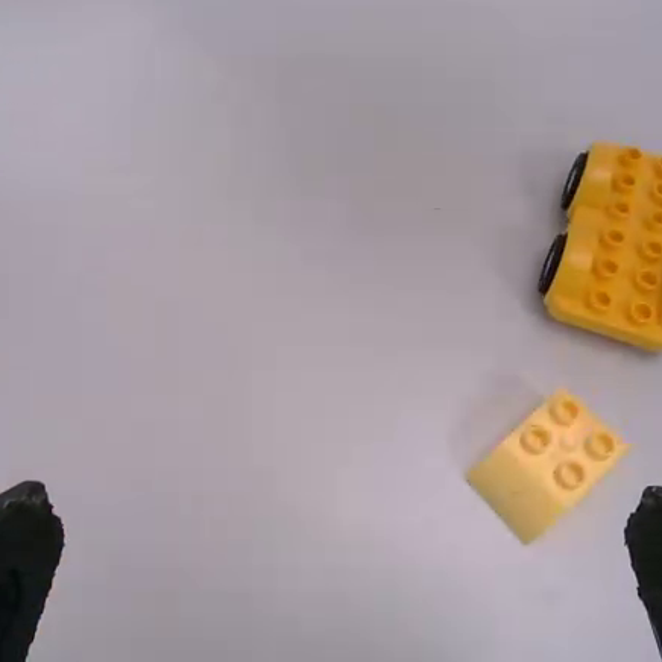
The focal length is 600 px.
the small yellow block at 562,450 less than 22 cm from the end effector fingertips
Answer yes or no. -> Yes.
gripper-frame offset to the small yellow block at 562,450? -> 8.0 cm right, 6.8 cm down, 9.7 cm forward.
